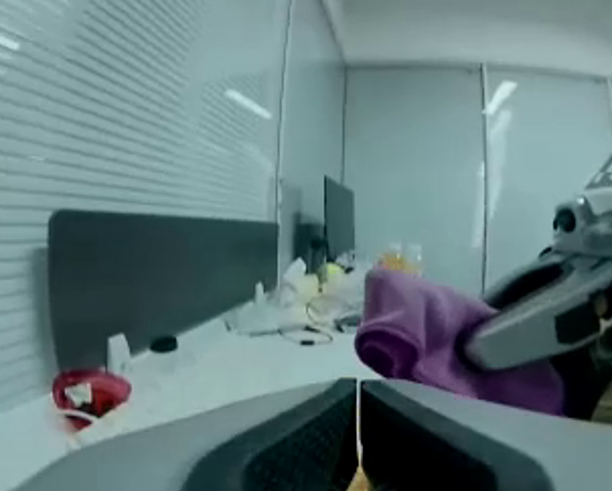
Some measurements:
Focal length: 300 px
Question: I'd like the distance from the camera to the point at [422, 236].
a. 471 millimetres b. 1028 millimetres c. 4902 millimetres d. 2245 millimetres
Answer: d.

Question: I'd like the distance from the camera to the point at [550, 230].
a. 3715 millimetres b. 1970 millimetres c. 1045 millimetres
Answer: b.

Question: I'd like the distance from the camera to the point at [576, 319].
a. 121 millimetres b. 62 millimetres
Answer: a.

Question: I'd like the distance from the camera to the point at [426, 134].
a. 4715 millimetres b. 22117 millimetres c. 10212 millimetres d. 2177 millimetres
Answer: d.

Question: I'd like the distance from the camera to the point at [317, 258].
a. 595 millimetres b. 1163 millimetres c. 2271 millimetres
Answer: b.

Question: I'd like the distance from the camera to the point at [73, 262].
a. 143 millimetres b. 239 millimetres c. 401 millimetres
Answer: c.

